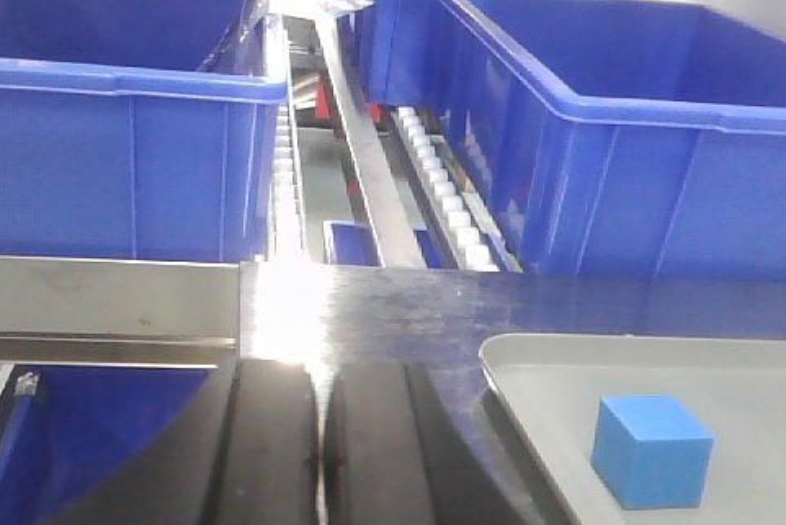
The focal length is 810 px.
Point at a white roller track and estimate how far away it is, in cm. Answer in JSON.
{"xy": [451, 205], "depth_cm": 79.7}
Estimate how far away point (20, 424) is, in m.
1.03
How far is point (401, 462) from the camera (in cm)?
9.5
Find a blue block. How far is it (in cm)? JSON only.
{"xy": [651, 448], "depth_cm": 34.7}
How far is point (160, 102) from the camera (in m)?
0.57
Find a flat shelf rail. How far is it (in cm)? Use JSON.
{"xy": [20, 308], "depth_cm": 62.5}
